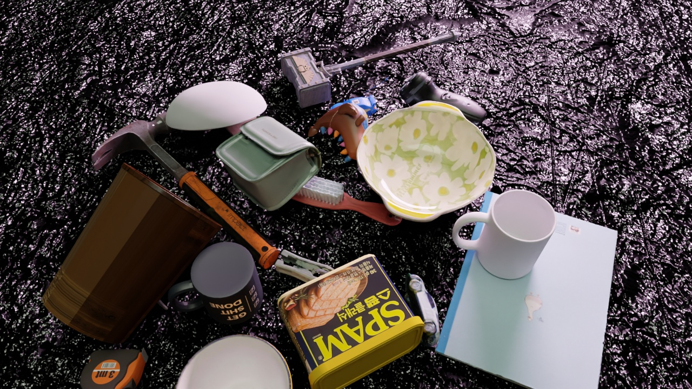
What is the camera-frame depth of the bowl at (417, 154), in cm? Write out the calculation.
Edges: (377, 194), (476, 126)
Real size across the view ~ 16.9 cm
Size in pixels = sqrt((476 - 377)**2 + (194 - 126)**2) = 120 px
Focal length ~ 500 px
Depth = focal length * real size / size in pixels = 500 * 16.9 / 120 = 70.4 cm
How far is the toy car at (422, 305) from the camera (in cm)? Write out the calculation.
Edges: (407, 274), (436, 345)
Real size across the view ~ 9.2 cm
Size in pixels = sqrt((436 - 407)**2 + (345 - 274)**2) = 77 px
Depth = focal length * real size / size in pixels = 500 * 9.2 / 77 = 59.7 cm
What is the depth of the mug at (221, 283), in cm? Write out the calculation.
Edges: (168, 292), (263, 292)
Real size across the view ~ 11.2 cm
Size in pixels = 263 - 168 = 95 px
Depth = focal length * real size / size in pixels = 500 * 11.2 / 95 = 58.9 cm
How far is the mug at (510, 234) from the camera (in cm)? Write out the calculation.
Edges: (544, 198), (484, 269)
Real size across the view ~ 11.4 cm
Size in pixels = sqrt((544 - 484)**2 + (269 - 198)**2) = 93 px
Depth = focal length * real size / size in pixels = 500 * 11.4 / 93 = 61.3 cm
